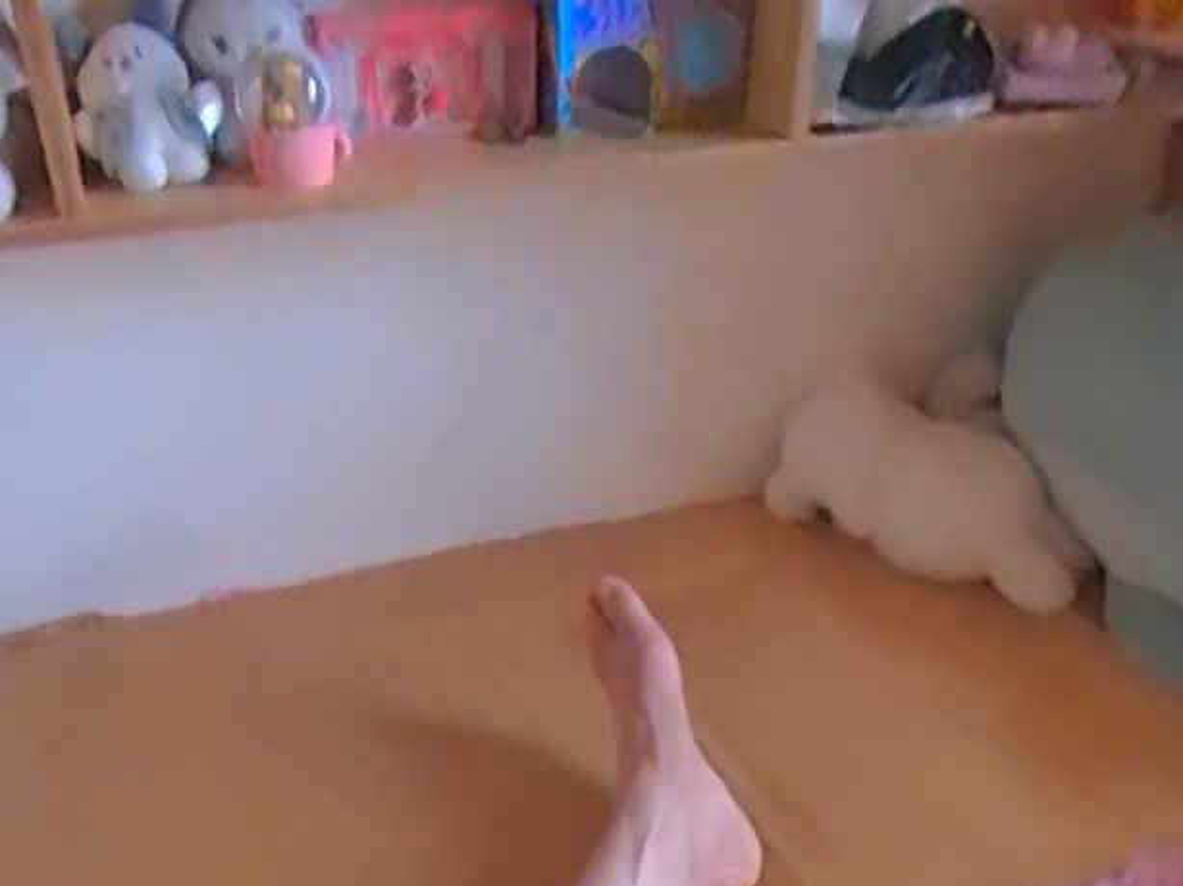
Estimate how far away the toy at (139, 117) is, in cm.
77.6
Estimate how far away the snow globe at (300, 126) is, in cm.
77.3
